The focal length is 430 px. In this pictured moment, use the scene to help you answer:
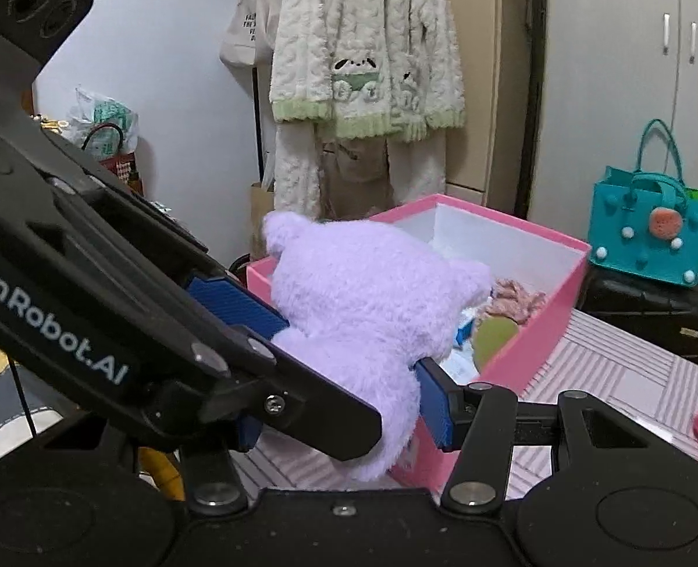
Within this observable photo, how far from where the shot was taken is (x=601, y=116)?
0.886 meters

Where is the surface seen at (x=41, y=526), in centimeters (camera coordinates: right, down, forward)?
(-4.2, 3.4, 4.1)

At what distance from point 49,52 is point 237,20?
141.8 centimetres

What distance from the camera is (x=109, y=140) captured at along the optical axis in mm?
1049

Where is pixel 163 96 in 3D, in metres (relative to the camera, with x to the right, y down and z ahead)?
(-0.600, -0.604, 1.219)

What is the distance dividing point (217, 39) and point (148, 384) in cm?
153.0

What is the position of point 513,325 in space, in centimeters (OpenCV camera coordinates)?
(16.1, 4.2, 40.3)

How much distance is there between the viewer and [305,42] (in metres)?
0.826

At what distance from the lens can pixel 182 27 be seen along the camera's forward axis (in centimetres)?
115.2

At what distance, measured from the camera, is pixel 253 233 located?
1.579 meters

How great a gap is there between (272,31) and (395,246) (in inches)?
48.66

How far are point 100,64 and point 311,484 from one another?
1296mm

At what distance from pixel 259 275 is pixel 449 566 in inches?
11.91

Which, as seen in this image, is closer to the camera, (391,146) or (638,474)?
(638,474)

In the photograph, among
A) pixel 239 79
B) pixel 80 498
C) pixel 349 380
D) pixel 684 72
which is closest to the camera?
pixel 80 498

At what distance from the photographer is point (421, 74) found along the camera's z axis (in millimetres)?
1087

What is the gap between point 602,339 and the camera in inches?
17.46

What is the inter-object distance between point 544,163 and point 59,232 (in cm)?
116.2

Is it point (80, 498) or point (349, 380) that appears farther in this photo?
point (349, 380)

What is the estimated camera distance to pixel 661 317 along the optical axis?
77.8 centimetres

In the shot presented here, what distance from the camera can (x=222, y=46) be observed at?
1.284 metres

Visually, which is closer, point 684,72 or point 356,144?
point 684,72

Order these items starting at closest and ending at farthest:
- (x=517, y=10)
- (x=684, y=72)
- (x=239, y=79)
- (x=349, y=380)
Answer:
(x=349, y=380), (x=684, y=72), (x=517, y=10), (x=239, y=79)
